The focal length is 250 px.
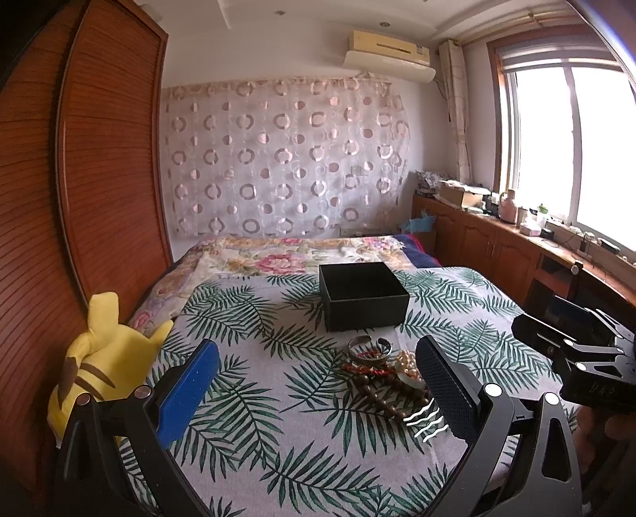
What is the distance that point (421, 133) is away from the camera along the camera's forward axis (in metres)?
2.00

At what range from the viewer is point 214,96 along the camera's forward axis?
161.4 centimetres

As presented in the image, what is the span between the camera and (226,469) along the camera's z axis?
0.549 feet

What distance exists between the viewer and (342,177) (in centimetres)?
210.9

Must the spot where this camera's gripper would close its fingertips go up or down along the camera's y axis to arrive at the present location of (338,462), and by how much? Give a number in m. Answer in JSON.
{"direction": "down", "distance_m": 0.152}

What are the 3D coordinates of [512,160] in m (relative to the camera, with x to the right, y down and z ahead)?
(1.662, -0.942, 1.423)

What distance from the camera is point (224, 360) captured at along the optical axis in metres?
0.31

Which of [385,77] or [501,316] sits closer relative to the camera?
[501,316]

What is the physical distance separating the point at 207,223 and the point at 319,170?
1143 millimetres

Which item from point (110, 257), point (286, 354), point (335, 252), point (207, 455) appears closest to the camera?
point (207, 455)

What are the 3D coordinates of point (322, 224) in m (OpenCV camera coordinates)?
(0.040, -0.432, 2.272)

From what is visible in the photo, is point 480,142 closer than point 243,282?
No

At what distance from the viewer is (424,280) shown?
51.1 cm

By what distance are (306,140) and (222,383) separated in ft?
6.86

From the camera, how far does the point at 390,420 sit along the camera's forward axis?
0.23m

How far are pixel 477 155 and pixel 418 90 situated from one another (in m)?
0.89

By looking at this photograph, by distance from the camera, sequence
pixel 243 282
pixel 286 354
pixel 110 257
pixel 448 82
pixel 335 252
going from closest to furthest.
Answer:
pixel 286 354 → pixel 243 282 → pixel 110 257 → pixel 335 252 → pixel 448 82

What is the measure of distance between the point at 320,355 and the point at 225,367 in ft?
0.43

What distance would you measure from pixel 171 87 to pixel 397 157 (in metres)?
2.28

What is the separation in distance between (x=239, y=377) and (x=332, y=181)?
2074 mm

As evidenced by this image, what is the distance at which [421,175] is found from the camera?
82.74 inches

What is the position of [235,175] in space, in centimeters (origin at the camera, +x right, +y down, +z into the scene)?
(-72.4, -84.3, 196.1)

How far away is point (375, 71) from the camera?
1.68 m

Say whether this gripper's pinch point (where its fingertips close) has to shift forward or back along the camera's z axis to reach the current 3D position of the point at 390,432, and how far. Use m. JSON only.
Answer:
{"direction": "forward", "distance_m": 0.081}

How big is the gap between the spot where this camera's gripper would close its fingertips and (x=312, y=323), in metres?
0.26

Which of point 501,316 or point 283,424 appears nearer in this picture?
point 283,424

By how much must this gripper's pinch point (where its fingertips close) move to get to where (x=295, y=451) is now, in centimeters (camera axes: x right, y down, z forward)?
(-2.2, 14.6, 6.5)
